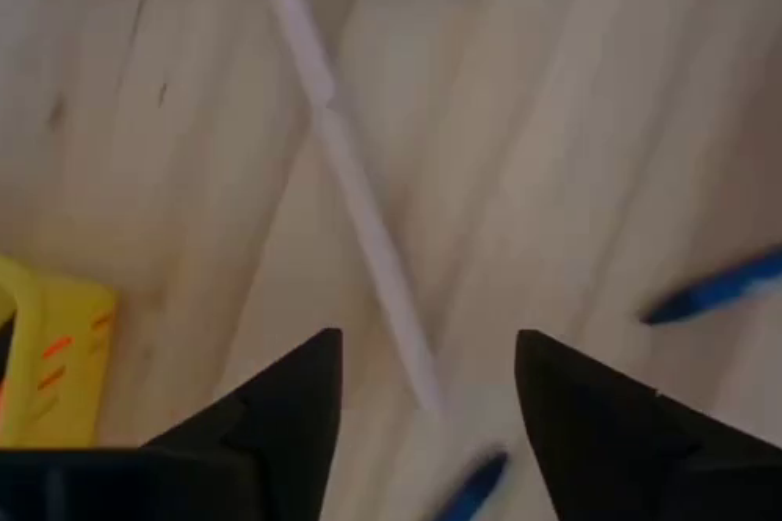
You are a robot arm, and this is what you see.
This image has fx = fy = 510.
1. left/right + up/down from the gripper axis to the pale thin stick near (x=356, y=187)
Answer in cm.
2.0 left, 2.8 up
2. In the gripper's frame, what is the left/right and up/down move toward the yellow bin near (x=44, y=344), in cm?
7.6 left, 1.0 up
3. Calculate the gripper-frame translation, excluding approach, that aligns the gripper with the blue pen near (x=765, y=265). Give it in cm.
9.8 right, 0.7 up
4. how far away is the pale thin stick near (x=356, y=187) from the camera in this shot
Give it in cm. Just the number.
14.2
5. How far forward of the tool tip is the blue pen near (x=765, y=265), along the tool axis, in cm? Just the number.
4.1
